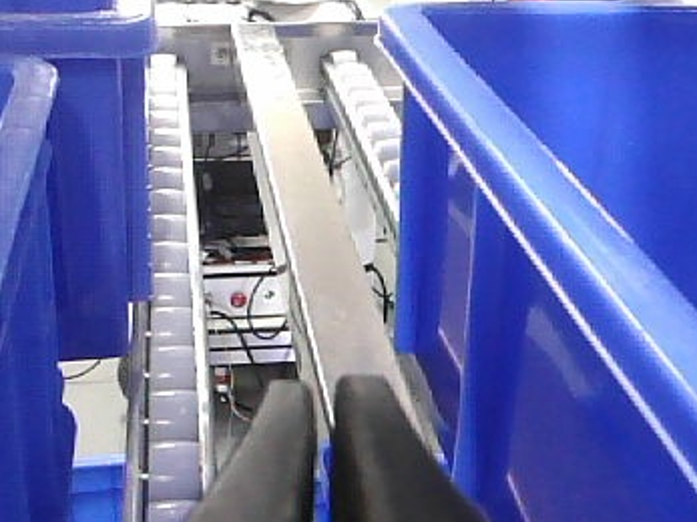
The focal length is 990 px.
depth of the spot at [25, 185]
Measure in inches.

10.9 in

Would you say the spot at [462, 137] lies more than 9 in from where the camera is? Write 1 for yes and 0 for no.

1

hey which is further back, the spot at [63, 65] or the spot at [693, 516]

the spot at [63, 65]

How much depth separates the spot at [563, 223] from the spot at [513, 324]? Measure in inches.

3.3 in

Less than 7.9 in between the lens and the spot at [61, 171]? Write 1 for yes and 0 for no.

0

Measure the straight-line distance from the spot at [25, 185] to the spot at [462, 137]. Measure in inches.

5.2 in

